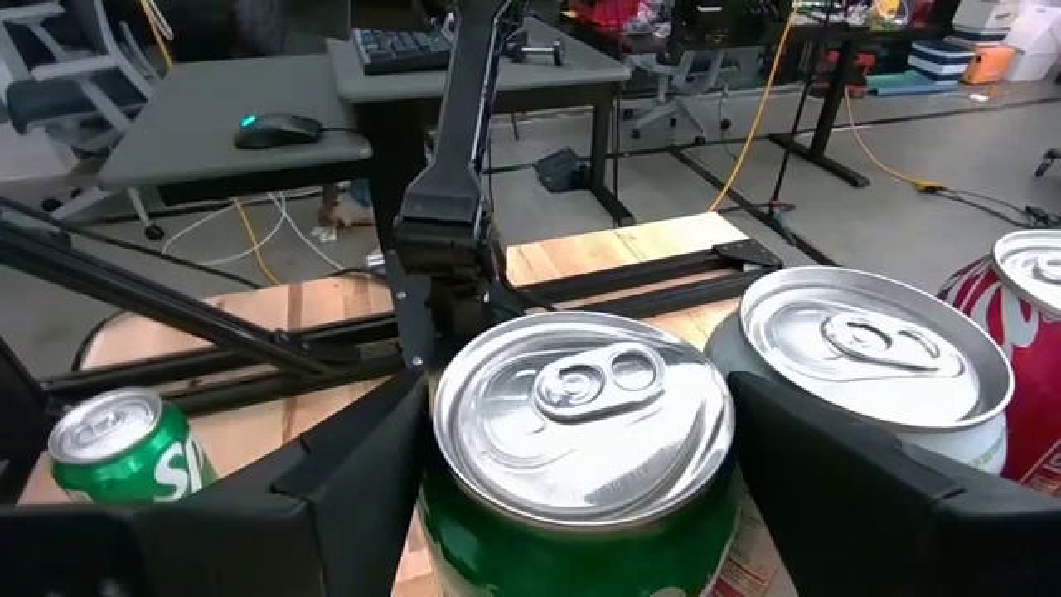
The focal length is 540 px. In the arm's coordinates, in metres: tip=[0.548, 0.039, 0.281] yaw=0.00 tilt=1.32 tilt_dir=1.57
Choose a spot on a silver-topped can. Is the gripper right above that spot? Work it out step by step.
Silver-topped can: pixel (871, 373)
Spot straight below the gripper: (593, 388)
Gap right in the picture ≈ 0.059 m
Gap up in the picture ≈ 0.005 m
Picture right, in the arm's axes = (cos(yaw), sin(yaw)) = (cos(0.00), sin(0.00)) = (1.000, 0.000)
Picture up, in the arm's axes = (-sin(yaw), cos(yaw)) = (0.000, 1.000)
Move = gap right · picture right + gap up · picture up = 0.059 · (1.000, 0.000) + 0.005 · (0.000, 1.000) = (0.059, 0.005) m
Goal = tip + move = (0.548, 0.039) + (0.059, 0.005) = (0.607, 0.044) m
Distance to move = √(0.059² + 0.005²) = 0.059 m
Lined up (within 0.02 m)? 0.059 ≥ 0.02, so no
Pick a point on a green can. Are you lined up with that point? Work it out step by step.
Green can: pixel (579, 440)
Spot straight below the gripper: (593, 388)
Gap right in the picture ≈ -0.004 m
Gap up in the picture ≈ -0.018 m
Picture right, in the arm's axes = (cos(yaw), sin(yaw)) = (cos(0.00), sin(0.00)) = (1.000, 0.000)
Picture up, in the arm's axes = (-sin(yaw), cos(yaw)) = (0.000, 1.000)
Move = gap right · picture right + gap up · picture up = -0.004 · (1.000, 0.000) + (-0.018) · (0.000, 1.000) = (-0.004, -0.018) m
Goal = tip + move = (0.548, 0.039) + (-0.004, -0.018) = (0.544, 0.021) m
Distance to move = √((-0.004)² + (-0.018)²) = 0.018 m
Lined up (within 0.02 m)? 0.018 < 0.02, so yes
